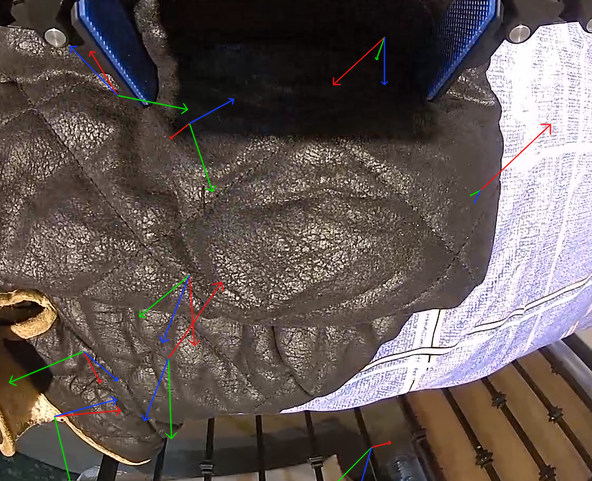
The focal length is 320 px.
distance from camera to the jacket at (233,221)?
approximately 11.2 cm

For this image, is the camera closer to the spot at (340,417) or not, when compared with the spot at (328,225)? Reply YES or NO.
NO

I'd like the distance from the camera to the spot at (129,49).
approximately 7.4 cm

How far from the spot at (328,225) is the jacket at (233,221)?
approximately 3.3 cm

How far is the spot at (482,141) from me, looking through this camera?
approximately 11.3 cm

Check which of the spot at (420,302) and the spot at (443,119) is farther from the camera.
the spot at (420,302)

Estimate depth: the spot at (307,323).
approximately 13.0 cm

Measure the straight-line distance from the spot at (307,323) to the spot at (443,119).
approximately 9.8 cm

